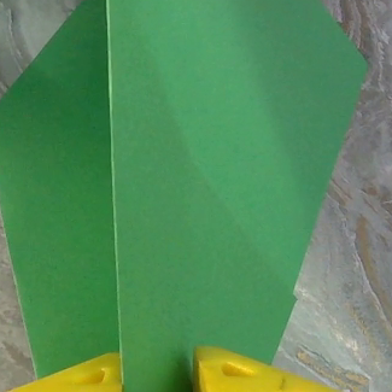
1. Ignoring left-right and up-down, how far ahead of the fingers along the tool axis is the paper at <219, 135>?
Roughly 3.5 cm.
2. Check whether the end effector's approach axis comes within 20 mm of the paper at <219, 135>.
no
